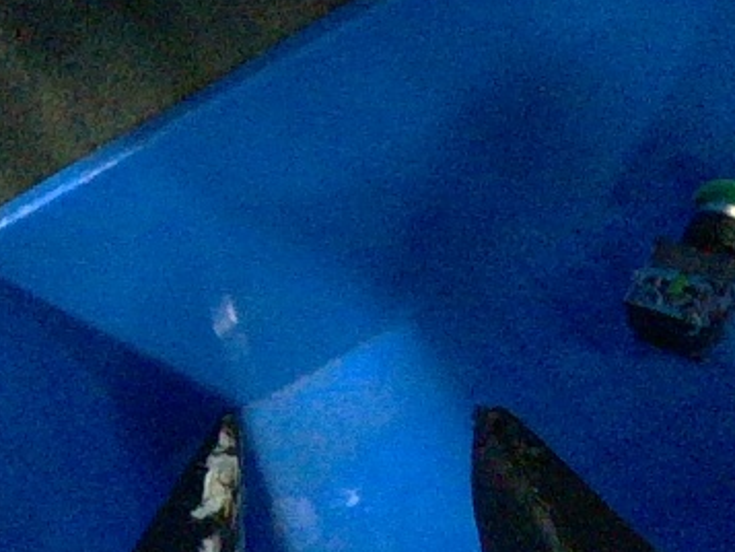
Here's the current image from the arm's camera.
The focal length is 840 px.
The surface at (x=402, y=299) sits 0.41 metres from the camera.
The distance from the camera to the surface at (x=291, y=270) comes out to 0.38 metres.
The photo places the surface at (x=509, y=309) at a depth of 0.41 metres.
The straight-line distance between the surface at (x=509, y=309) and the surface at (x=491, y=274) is 0.02 metres.
